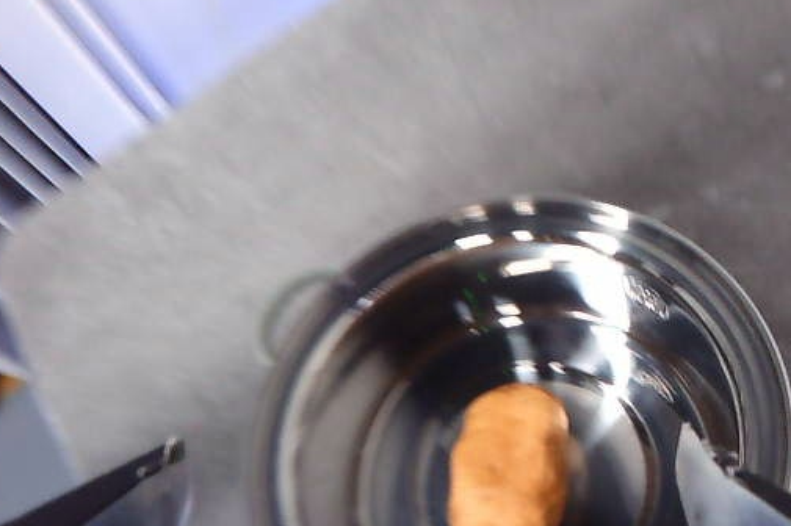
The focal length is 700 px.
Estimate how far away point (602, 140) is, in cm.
54.5
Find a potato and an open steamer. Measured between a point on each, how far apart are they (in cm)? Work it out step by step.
Potato: at (509, 478), depth ≈ 32.5 cm
Open steamer: at (381, 342), depth ≈ 38.7 cm
Difference across the image ≈ 8.9 cm
Depth difference = 38.7 - 32.5 = 6.2 cm
Distance = sqrt(difference across the image^2 + depth difference^2) = sqrt(8.9^2 + 6.2^2) = 10.8 cm
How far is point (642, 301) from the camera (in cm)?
34.4
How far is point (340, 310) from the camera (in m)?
0.369
